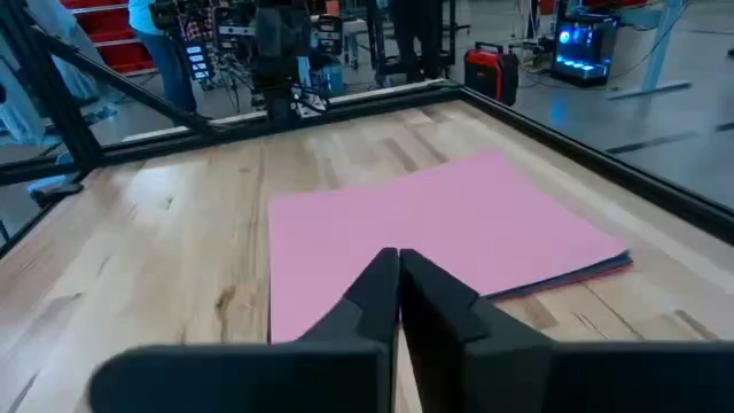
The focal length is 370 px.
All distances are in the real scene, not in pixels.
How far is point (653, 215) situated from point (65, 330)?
570mm

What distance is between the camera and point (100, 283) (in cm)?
38.8

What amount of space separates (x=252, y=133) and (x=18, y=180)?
1.365 ft

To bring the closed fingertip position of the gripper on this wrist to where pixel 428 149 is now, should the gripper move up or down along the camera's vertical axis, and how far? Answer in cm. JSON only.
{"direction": "up", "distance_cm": 10.6}

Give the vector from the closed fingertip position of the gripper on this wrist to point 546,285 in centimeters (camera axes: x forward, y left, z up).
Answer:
(19.9, -13.9, -4.8)

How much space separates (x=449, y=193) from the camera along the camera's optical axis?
44.2cm

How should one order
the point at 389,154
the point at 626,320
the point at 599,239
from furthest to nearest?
the point at 389,154, the point at 599,239, the point at 626,320

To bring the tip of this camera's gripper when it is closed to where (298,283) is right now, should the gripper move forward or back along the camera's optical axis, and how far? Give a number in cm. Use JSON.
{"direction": "forward", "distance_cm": 22.5}

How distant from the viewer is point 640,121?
2642mm

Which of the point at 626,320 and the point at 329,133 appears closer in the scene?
the point at 626,320

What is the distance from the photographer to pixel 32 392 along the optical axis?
0.924 ft

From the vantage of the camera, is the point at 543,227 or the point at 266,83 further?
the point at 266,83

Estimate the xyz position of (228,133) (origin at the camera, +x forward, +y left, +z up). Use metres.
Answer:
(0.728, 0.269, 0.141)

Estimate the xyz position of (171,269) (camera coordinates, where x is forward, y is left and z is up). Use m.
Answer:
(0.394, 0.207, -0.067)

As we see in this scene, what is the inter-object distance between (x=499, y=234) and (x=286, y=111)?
1.678ft

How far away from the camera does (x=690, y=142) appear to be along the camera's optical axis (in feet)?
7.50

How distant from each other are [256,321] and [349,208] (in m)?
0.17

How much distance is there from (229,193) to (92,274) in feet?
0.63

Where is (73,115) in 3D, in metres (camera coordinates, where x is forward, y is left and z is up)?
(0.660, 0.523, 0.161)

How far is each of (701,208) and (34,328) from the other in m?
0.64

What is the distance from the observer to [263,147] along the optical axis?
68.2 cm

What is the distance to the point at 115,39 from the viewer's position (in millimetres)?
4380

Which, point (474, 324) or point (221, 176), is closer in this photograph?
point (474, 324)

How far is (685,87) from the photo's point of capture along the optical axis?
3.09 m

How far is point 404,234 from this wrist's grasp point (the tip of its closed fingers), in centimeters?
27.4

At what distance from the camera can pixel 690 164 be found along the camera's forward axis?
2.08 metres

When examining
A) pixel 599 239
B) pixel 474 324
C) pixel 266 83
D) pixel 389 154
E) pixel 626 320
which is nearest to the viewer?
pixel 474 324
